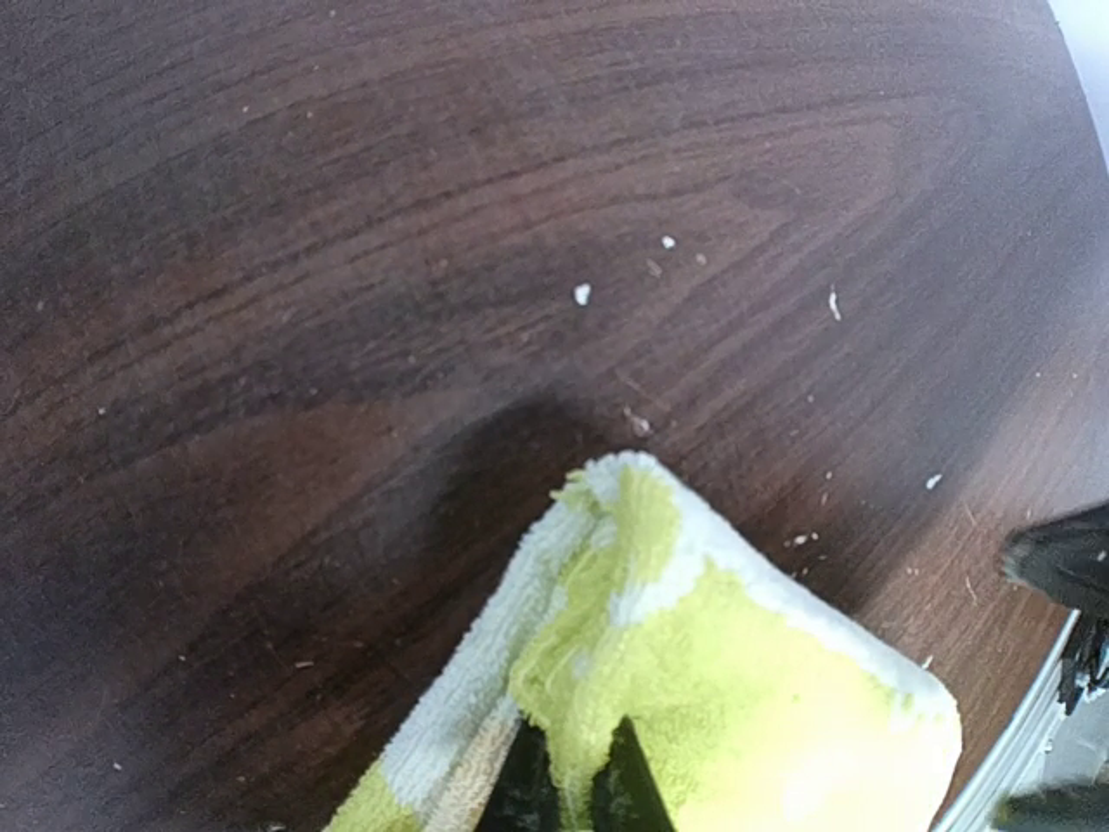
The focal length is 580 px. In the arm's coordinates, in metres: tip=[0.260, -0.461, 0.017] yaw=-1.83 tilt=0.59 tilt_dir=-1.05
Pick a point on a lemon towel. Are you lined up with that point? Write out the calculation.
Lemon towel: pixel (780, 718)
Spot straight below the gripper: (553, 712)
Gap right in the image ≈ 0.031 m
Gap up in the image ≈ 0.003 m
Image right, in the arm's axes = (cos(yaw), sin(yaw)) = (cos(-1.83), sin(-1.83)) = (-0.256, -0.967)
Image up, in the arm's axes = (-sin(yaw), cos(yaw)) = (0.967, -0.256)
Move = gap right * image right + gap up * image up = 0.031 * (-0.256, -0.967) + 0.003 * (0.967, -0.256) = (-0.005, -0.031) m
Goal = tip + move = (0.260, -0.461) + (-0.005, -0.031) = (0.255, -0.492) m
Distance to move = sqrt((-0.005)^2 + (-0.031)^2) = 0.031 m
Lined up (within 0.02 m)? 0.031 >= 0.02, so no
